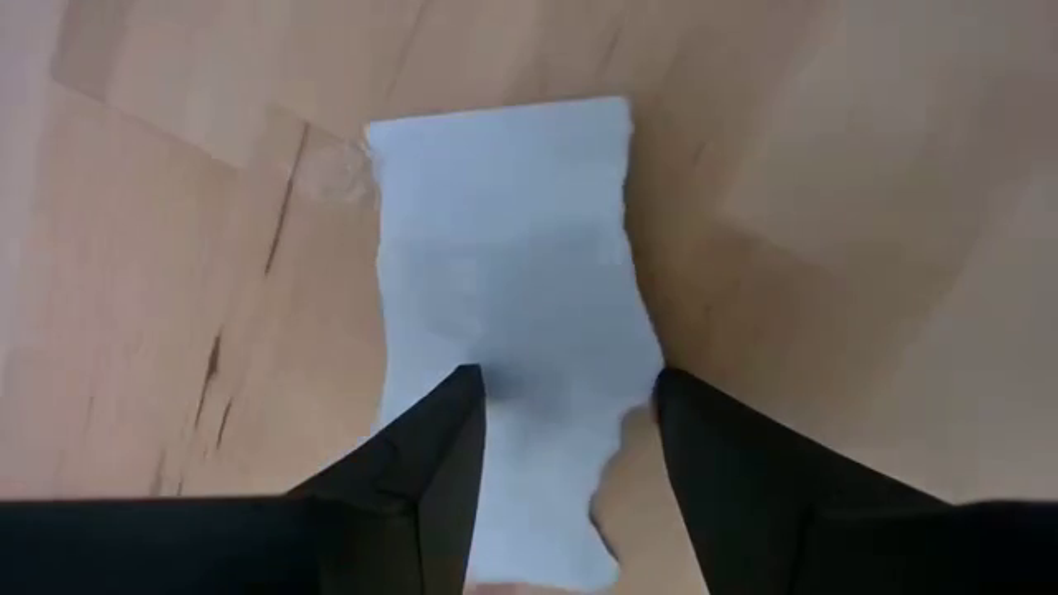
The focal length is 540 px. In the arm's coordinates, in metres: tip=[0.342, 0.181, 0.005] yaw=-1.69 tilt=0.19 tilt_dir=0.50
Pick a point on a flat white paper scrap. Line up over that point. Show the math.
Flat white paper scrap: at (514, 314)
Spot straight below the gripper: (582, 396)
Error right in the picture: about -0.014 m
Error up in the picture: about 0.017 m
Picture right, in the arm's axes = (cos(yaw), sin(yaw)) = (cos(-1.69), sin(-1.69)) = (-0.119, -0.993)
Picture up, in the arm's axes = (-sin(yaw), cos(yaw)) = (0.993, -0.119)
Move = error right * picture right + error up * picture up = -0.014 * (-0.119, -0.993) + 0.017 * (0.993, -0.119) = (0.019, 0.012) m
New position = tip + move = (0.342, 0.181) + (0.019, 0.012) = (0.361, 0.193) m
Length of the move = sqrt(0.019^2 + 0.012^2) = 0.022 m
Lined up before the move (within 0.02 m)? 0.022 >= 0.02, so no
